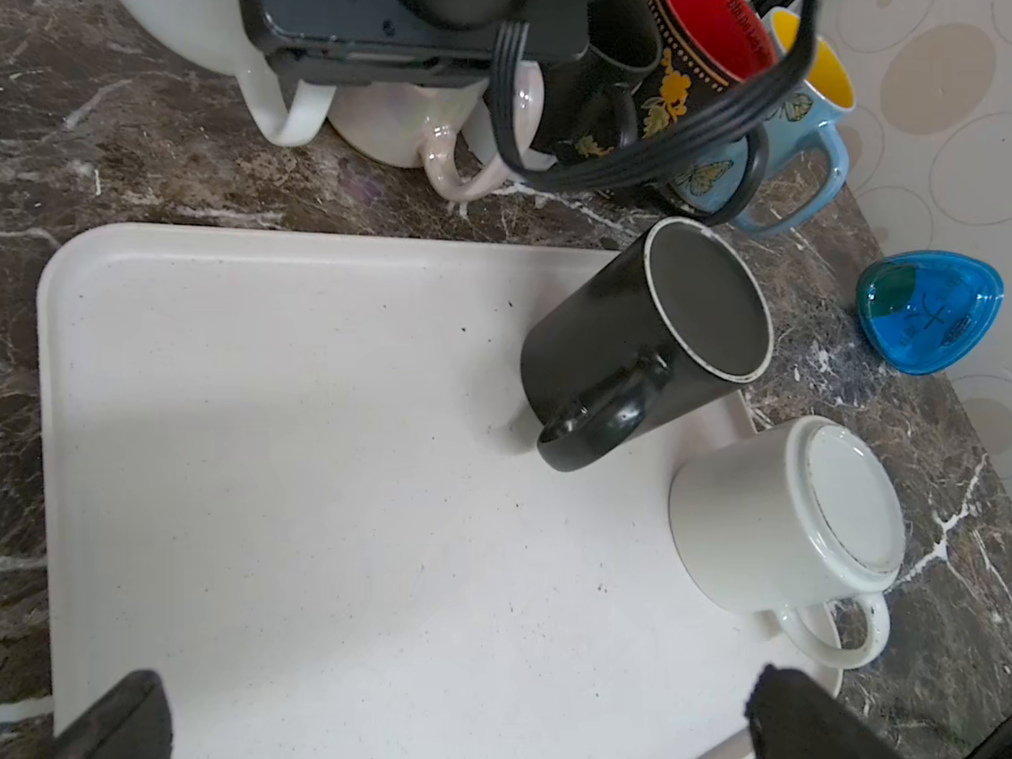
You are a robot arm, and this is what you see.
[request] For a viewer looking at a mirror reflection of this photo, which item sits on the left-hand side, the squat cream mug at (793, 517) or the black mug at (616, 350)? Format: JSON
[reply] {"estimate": "the squat cream mug"}
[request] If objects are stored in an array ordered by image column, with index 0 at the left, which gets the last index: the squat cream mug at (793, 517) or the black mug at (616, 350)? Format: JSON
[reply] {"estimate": "the squat cream mug"}
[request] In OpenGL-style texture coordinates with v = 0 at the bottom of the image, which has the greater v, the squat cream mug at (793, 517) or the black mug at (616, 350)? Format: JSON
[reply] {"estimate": "the black mug"}
